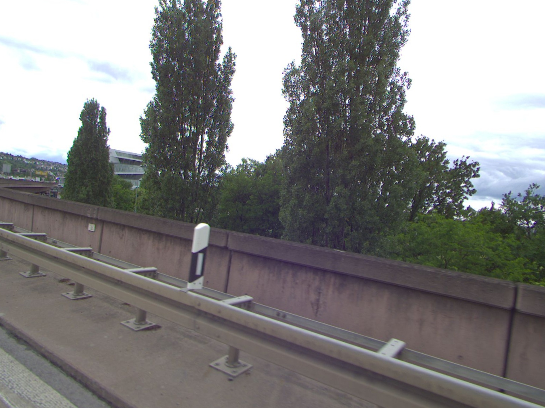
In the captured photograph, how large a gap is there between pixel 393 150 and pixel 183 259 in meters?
11.1

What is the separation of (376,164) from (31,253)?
11.6 m

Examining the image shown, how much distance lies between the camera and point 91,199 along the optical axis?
5300 cm

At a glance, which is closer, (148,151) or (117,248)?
(117,248)

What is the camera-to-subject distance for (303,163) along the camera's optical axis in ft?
45.1

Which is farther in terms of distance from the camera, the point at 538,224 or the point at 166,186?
the point at 538,224

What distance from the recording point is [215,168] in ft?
74.1

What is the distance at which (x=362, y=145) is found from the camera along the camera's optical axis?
13.2m

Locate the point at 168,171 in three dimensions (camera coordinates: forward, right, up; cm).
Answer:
(2078, -614, 186)

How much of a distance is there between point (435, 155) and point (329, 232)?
1562 cm

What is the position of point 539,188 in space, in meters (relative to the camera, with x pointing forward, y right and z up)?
(22.76, 17.76, 1.01)

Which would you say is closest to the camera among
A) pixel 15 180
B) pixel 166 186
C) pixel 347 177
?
pixel 347 177

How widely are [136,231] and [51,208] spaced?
9.04 feet

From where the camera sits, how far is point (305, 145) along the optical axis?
548 inches

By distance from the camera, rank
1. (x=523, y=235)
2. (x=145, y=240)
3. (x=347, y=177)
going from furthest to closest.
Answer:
(x=523, y=235), (x=347, y=177), (x=145, y=240)

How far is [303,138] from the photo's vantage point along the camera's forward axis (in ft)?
45.3

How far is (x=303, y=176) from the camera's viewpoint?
46.9 feet

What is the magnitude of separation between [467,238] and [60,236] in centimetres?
1618

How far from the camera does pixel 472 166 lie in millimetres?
25905

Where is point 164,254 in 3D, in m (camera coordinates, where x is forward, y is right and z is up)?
(5.18, -1.60, -0.72)

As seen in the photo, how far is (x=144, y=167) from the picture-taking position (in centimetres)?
2134

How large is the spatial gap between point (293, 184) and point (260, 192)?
35.9 ft
